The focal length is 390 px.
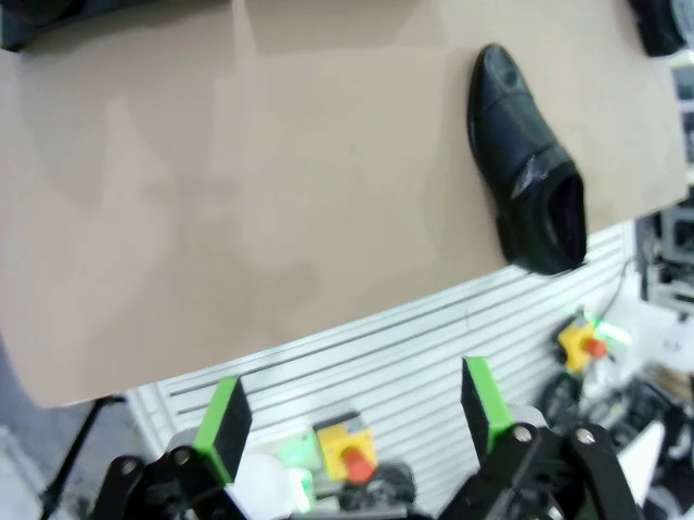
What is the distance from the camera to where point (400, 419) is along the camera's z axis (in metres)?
0.617

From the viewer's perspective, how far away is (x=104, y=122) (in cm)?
29.2

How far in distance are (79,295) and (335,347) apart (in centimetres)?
35.3

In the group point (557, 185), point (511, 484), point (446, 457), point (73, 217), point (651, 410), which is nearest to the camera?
point (511, 484)

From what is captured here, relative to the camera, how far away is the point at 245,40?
32.3cm

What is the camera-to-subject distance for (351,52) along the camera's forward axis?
1.180 feet

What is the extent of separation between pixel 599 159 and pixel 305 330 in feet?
1.646

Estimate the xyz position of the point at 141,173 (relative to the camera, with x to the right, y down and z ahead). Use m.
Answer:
(-0.188, -0.084, 0.313)

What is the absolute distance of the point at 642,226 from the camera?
1954 mm

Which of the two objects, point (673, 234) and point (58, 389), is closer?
point (58, 389)

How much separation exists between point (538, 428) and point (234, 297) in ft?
1.020

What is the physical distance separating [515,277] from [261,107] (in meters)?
0.513

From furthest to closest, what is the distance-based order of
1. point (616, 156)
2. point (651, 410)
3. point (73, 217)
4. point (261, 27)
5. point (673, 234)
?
point (651, 410) → point (673, 234) → point (616, 156) → point (261, 27) → point (73, 217)

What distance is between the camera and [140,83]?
29.7 cm

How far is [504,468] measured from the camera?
0.082 meters

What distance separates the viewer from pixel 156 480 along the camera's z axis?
92mm

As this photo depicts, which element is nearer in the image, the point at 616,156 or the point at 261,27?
the point at 261,27

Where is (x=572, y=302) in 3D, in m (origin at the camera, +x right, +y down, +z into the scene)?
(0.454, 0.074, 0.716)

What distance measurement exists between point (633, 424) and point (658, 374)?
1.652ft

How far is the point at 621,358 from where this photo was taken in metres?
0.691

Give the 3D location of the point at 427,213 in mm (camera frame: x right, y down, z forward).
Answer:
(83, -57, 416)

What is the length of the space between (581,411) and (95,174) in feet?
3.372

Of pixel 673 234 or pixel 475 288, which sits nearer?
pixel 475 288
